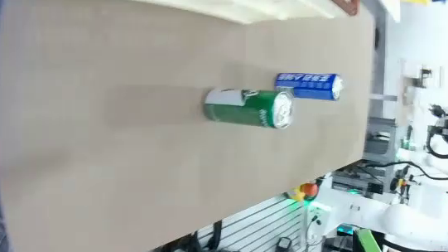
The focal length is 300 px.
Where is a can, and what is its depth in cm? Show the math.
Location: (241, 107)
Endpoints: (247, 123), (249, 89)
Span in the image = sqrt((249 - 247)**2 + (123 - 89)**2) = 34 px
Real span ~ 4.7 cm
Depth = focal length * real span / span in the image = 300 * 4.7 / 34 = 41.5 cm
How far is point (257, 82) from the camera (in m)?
0.553
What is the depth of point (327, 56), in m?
0.767
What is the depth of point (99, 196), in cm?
34.1
